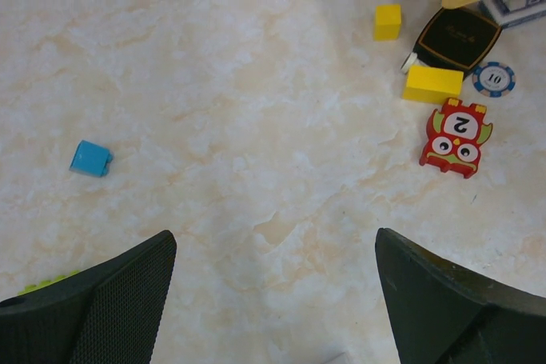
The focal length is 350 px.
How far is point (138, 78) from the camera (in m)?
0.41
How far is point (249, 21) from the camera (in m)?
0.41
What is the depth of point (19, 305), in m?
0.07
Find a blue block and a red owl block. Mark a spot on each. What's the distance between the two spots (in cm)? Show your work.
Blue block: pixel (91, 160), depth ≈ 36.7 cm
Red owl block: pixel (459, 132), depth ≈ 32.1 cm
Difference across the image ≈ 37.0 cm
Depth difference = 36.7 − 32.1 = 4.6 cm
Distance = √(difference across the image² + depth difference²) = √(37.0² + 4.6²) = 37.3 cm
